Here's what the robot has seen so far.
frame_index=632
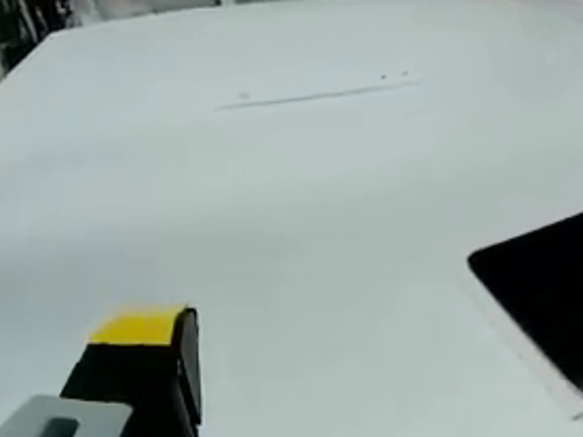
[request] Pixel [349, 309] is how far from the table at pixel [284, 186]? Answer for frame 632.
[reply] About 0.163 m.
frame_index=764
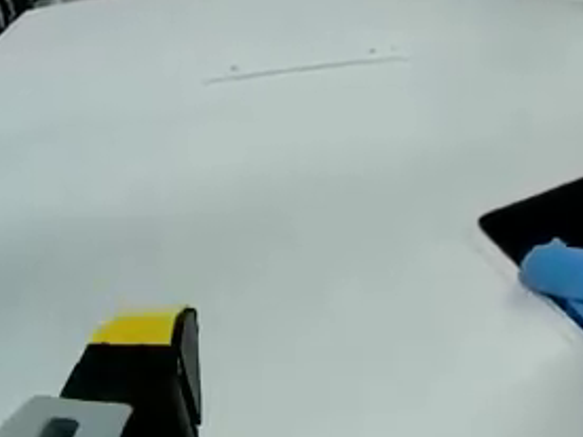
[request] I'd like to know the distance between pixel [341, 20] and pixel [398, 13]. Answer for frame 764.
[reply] About 0.131 m.
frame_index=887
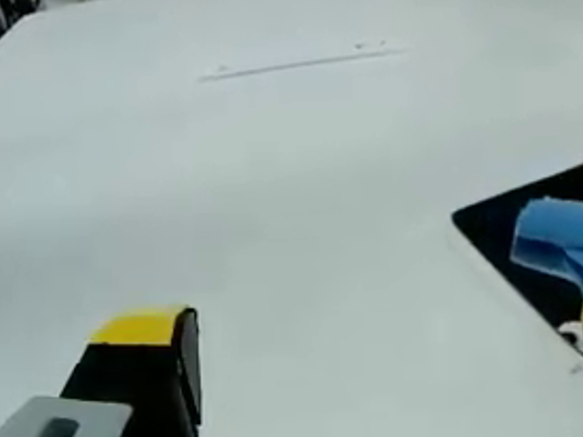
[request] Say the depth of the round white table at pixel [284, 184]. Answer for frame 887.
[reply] About 0.386 m.
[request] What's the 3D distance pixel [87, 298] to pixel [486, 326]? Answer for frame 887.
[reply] About 0.273 m.
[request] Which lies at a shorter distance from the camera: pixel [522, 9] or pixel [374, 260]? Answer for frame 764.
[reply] Pixel [374, 260].
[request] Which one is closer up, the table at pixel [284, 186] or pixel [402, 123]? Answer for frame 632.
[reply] The table at pixel [284, 186].
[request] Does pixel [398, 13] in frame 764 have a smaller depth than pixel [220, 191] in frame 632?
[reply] No.
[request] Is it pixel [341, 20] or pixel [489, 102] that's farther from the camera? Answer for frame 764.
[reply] Pixel [341, 20].
